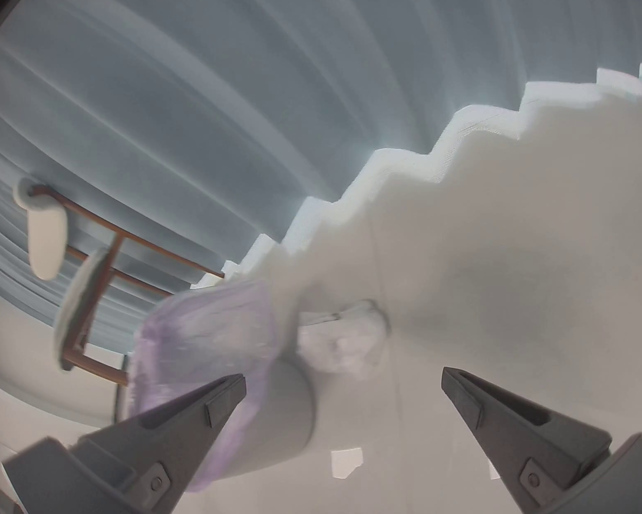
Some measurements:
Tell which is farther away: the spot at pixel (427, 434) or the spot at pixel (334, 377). the spot at pixel (334, 377)
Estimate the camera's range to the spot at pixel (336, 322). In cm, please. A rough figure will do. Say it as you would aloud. twenty-six centimetres
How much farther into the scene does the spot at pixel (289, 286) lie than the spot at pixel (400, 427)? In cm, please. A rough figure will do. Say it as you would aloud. twenty-seven centimetres
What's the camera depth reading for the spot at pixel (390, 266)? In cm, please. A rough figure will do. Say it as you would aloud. thirty-one centimetres
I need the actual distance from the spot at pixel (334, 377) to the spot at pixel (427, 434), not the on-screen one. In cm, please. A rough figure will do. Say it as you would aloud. fifteen centimetres
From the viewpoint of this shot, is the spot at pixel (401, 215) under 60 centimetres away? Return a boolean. true
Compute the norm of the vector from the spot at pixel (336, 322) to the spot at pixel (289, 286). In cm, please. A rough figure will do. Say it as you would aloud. twenty-three centimetres
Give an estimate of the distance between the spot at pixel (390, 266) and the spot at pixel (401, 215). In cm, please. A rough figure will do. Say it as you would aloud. nine centimetres
